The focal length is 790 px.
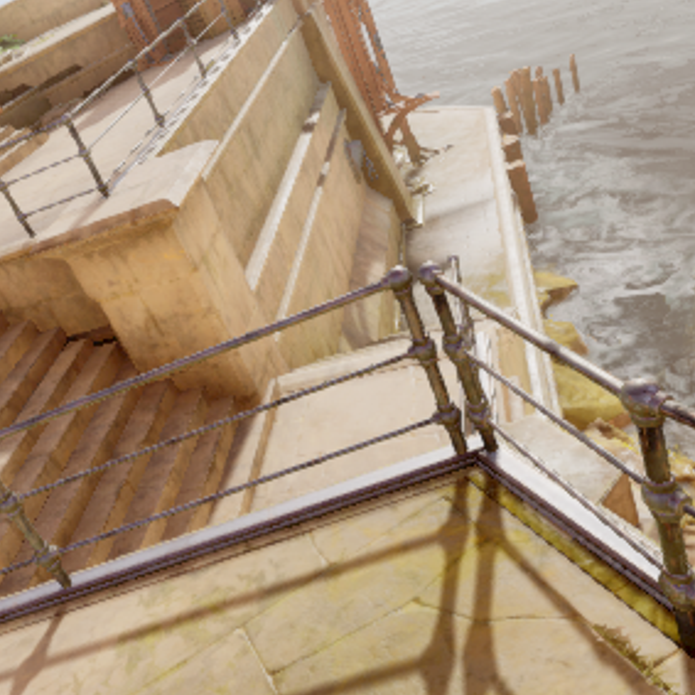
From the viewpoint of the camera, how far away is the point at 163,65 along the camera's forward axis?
1468 cm

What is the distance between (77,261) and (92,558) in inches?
112

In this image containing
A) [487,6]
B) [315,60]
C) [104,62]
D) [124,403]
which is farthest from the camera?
[487,6]

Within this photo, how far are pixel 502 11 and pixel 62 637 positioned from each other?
145 feet

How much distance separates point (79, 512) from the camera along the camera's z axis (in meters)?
6.38

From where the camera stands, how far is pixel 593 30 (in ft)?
112

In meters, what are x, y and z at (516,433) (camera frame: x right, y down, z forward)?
(0.73, 0.38, 3.80)

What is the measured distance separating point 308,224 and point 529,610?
10.1 m

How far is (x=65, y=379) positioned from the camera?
24.7 ft

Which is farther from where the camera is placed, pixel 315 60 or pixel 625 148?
pixel 625 148

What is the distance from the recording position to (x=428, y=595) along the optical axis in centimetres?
320

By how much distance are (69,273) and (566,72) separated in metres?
27.4

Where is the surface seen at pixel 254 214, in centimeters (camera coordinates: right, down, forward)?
(-138, -190, 1108)

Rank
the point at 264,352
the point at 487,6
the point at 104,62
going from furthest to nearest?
the point at 487,6
the point at 104,62
the point at 264,352

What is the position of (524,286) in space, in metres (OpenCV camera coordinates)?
(3.03, -1.14, 15.04)

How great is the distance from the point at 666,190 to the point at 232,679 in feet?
67.6

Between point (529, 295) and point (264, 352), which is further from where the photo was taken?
point (529, 295)

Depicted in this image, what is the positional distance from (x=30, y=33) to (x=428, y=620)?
2019 centimetres

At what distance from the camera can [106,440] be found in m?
7.00

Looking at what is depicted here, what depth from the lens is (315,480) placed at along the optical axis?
7.02 meters

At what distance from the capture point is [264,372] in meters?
8.25

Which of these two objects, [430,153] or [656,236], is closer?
[656,236]

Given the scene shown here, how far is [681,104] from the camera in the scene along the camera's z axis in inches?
993
